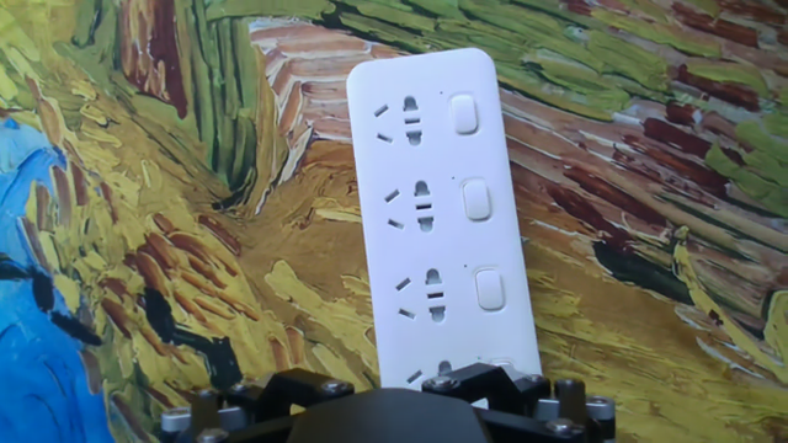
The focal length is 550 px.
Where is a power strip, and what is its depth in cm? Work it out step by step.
Position in the image: (438, 211)
Edge pixels: (363, 228), (515, 209)
Apparent size = sqrt((515 - 363)^2 + (228 - 209)^2) = 153 px
Physical size ≈ 7.1 cm
Depth = focal length * physical size / apparent size = 550 * 7.1 / 153 = 25.5 cm
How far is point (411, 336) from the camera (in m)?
0.25
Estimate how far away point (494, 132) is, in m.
0.26
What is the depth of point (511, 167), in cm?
28.8
